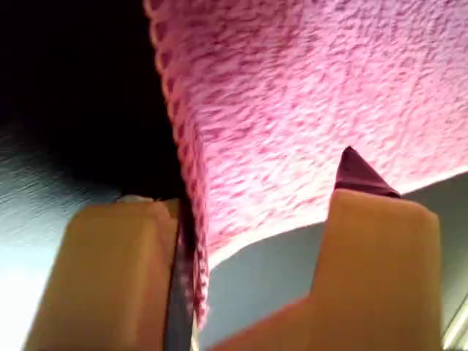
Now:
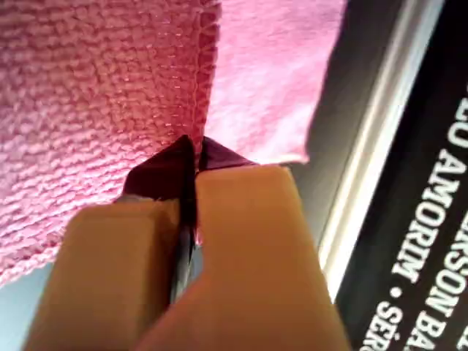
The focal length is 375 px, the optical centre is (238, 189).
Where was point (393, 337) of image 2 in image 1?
out of view
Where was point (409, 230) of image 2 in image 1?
out of view
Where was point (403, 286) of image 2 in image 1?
out of view
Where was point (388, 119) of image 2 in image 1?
out of view
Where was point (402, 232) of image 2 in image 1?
out of view
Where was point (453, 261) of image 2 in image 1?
out of view
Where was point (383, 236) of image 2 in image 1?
out of view
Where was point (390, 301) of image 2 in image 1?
out of view
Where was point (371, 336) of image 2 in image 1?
out of view
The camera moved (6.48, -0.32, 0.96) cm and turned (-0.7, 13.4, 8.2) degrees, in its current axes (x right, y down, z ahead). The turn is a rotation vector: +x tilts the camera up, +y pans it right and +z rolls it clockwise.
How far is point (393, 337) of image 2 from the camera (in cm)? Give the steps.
Same point in image 1: out of view, so can't triangulate
Depth ≈ 45.2 cm
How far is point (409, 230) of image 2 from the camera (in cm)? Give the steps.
Same point in image 1: out of view, so can't triangulate
Depth ≈ 41.9 cm
